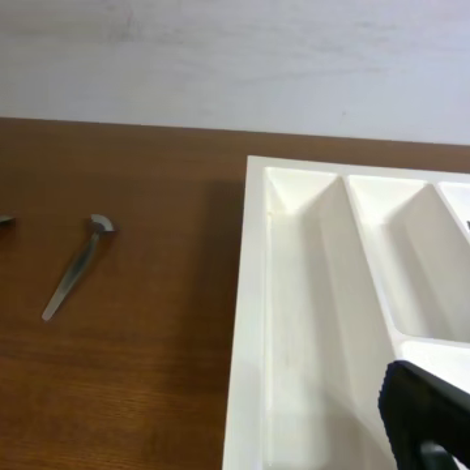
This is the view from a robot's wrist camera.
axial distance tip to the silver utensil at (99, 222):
30.9cm
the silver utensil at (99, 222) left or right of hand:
left
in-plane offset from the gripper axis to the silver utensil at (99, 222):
8.3cm to the left; 9.9cm down
